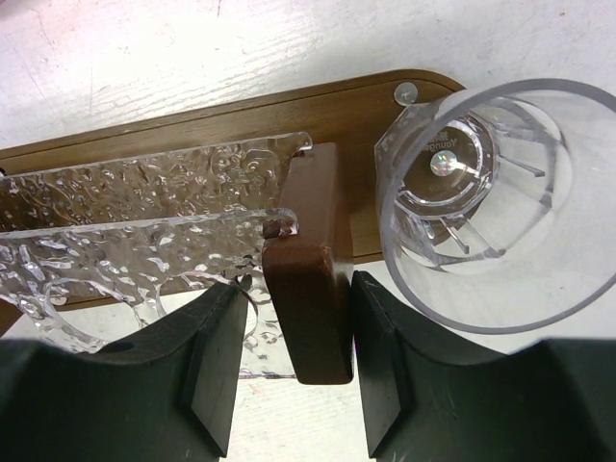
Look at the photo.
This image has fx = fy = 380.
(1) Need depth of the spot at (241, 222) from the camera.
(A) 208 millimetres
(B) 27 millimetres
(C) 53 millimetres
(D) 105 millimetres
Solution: (D) 105 millimetres
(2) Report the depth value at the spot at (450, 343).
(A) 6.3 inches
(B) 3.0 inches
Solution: (B) 3.0 inches
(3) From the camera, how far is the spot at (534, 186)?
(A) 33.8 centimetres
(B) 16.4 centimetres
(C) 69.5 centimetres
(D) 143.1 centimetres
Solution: (B) 16.4 centimetres
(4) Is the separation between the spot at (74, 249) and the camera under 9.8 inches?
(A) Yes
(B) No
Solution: (A) Yes
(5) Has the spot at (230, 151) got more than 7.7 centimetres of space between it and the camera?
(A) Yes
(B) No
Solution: (A) Yes
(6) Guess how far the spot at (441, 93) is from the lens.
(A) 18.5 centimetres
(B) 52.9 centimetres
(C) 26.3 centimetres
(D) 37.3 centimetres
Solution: (A) 18.5 centimetres
